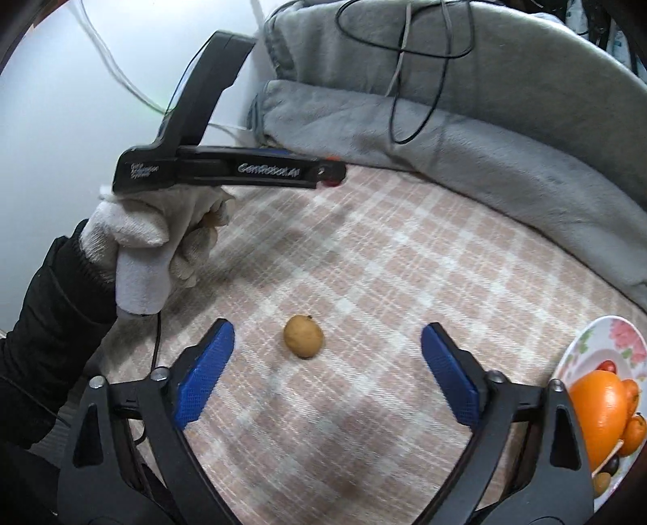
How far would I have to move to get from the small tan round fruit at (303, 336) to the surface at (266, 463) in a straight line? Reply in plain English.
The estimated distance from the surface at (266, 463) to the small tan round fruit at (303, 336) is 3.9 inches.
If I'm looking through this camera, how far away is the small tan round fruit at (303, 336)? Reply in plain English.
The distance between the lens and the small tan round fruit at (303, 336) is 6.1 inches.
Depth reading at the surface at (508, 339)? Reply in plain English.
Seen from the camera, the surface at (508, 339) lies at a depth of 5.5 inches.
